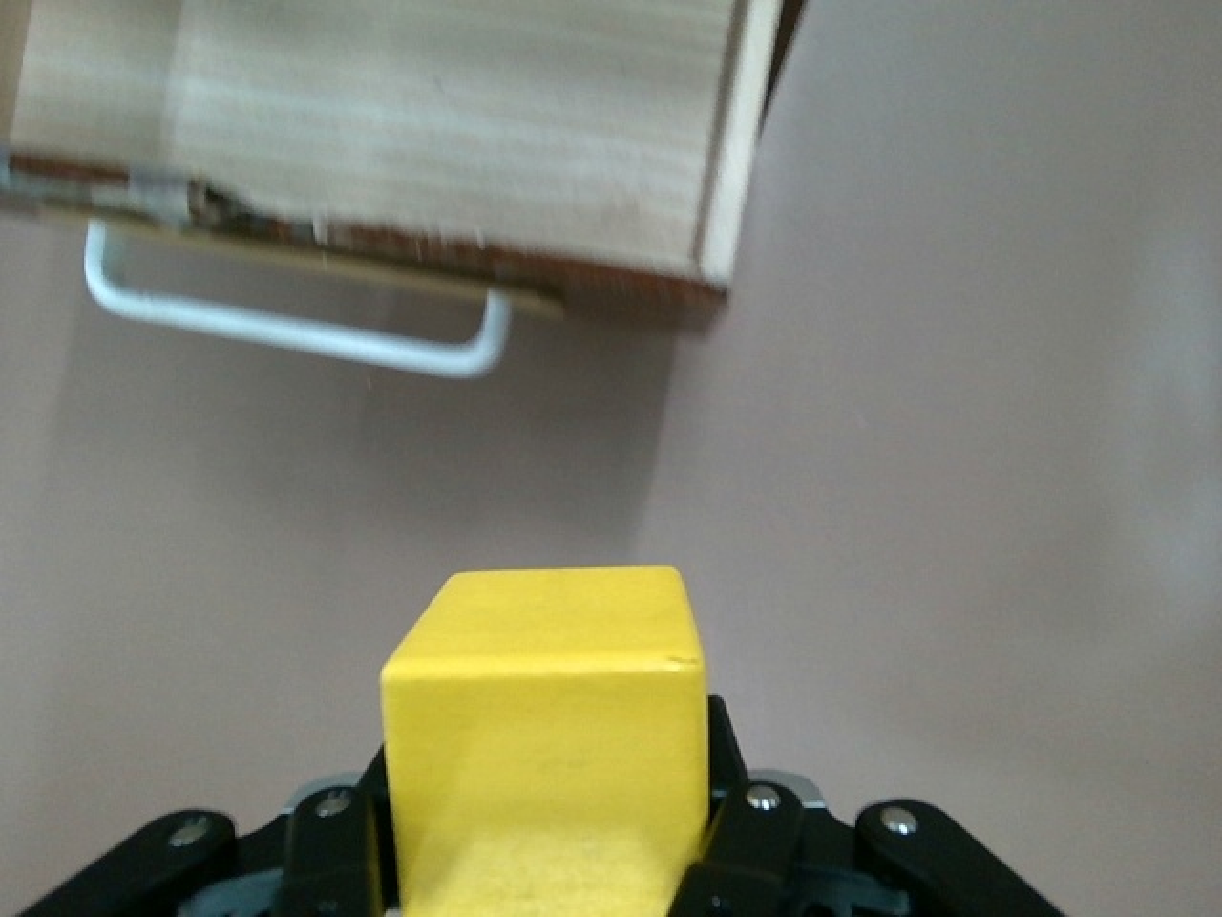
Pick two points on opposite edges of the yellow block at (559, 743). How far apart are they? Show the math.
Actual span ≈ 5.1 cm
Edge pixels: (387, 747), (706, 741)
Span in the image = √((706 - 387)² + (747 - 741)²) = 319 px
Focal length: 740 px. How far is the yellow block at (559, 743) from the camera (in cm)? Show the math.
Depth = focal length · actual span / span in the image = 740 · 5.1 / 319 = 11.8 cm
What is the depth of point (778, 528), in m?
0.411
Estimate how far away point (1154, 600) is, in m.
0.408
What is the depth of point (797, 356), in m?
0.417
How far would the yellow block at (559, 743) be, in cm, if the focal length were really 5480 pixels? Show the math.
Depth = focal length · actual span / span in the image = 5480 · 5.1 / 319 = 87.6 cm
